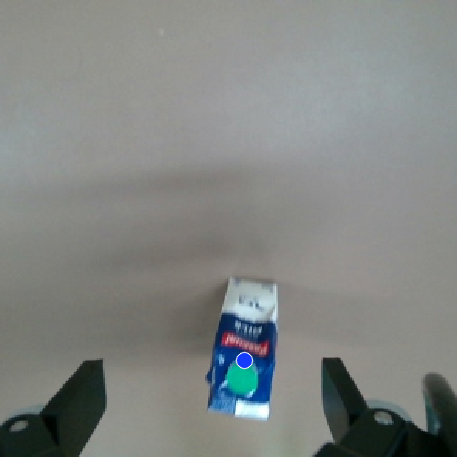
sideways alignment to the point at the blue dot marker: 0.8 inches right
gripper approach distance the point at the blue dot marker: 9.0 inches
